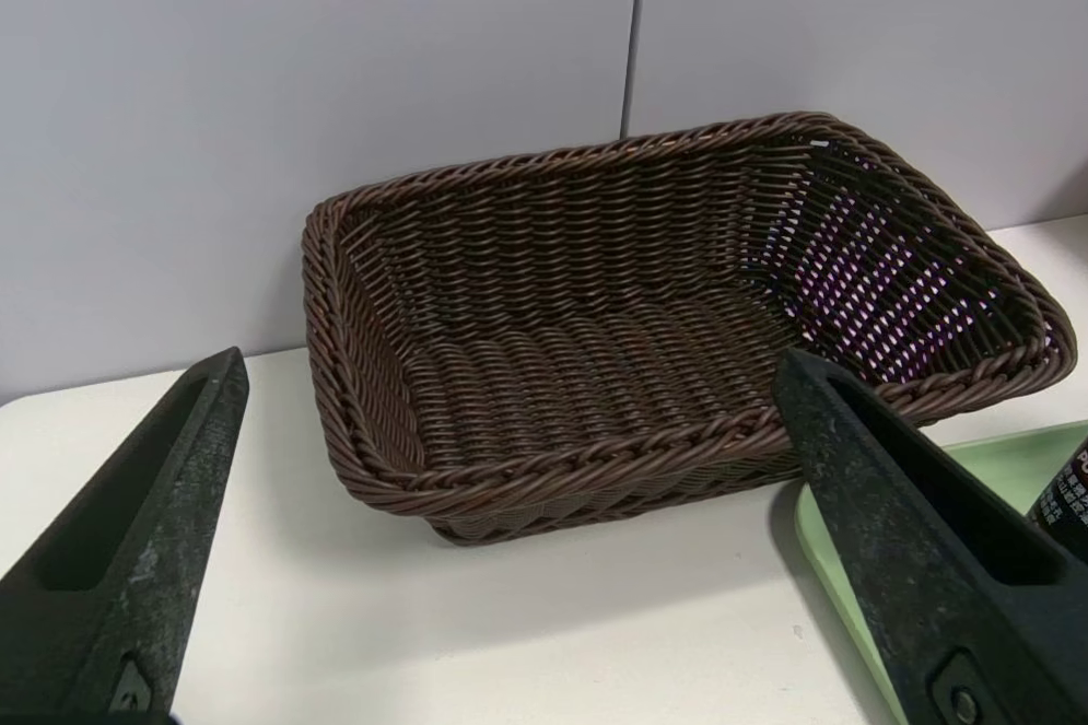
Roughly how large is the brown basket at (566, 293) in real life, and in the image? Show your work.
True size ≈ 29.8 cm
Edges: (315, 382), (1008, 256)
Size in the image = √((1008 − 315)² + (382 − 256)²) = 704 px
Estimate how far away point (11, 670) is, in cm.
6.4
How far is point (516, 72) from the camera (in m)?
0.343
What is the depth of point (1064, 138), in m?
0.425
